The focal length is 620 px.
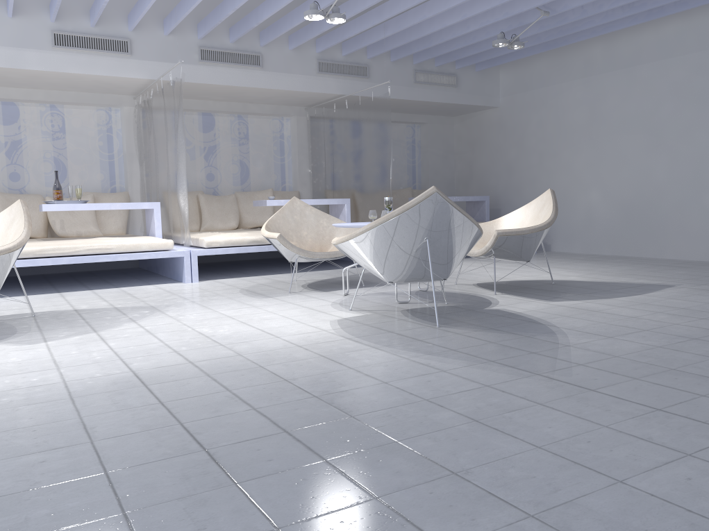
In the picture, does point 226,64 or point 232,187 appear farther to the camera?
point 232,187

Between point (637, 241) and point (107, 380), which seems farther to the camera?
point (637, 241)

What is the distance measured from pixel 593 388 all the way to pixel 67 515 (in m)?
1.69

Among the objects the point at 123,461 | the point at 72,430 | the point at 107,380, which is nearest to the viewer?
the point at 123,461

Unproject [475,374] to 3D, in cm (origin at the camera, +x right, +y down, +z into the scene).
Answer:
(47, 42, 239)

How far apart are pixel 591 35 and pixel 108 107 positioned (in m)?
5.56

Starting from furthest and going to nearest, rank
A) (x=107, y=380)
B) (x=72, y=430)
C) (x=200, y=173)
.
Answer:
1. (x=200, y=173)
2. (x=107, y=380)
3. (x=72, y=430)

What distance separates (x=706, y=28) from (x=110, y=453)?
22.3 feet

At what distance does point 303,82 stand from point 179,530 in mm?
6452

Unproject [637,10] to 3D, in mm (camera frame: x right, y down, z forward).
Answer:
(2733, -2464, 5955)

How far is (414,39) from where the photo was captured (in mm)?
6746

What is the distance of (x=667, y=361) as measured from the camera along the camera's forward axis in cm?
251

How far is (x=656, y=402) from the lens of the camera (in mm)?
2008

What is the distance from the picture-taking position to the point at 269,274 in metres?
6.16

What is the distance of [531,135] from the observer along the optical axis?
27.1 feet

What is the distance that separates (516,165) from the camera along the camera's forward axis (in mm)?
8525

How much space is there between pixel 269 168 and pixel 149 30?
2.49 metres

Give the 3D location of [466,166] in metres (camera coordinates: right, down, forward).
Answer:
(1.72, -1.51, 9.40)

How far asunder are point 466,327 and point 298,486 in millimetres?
1962

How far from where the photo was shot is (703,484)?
1.42 metres

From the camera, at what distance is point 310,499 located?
1403 millimetres

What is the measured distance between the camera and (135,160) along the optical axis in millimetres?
7215

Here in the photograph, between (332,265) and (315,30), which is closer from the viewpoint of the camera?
(315,30)
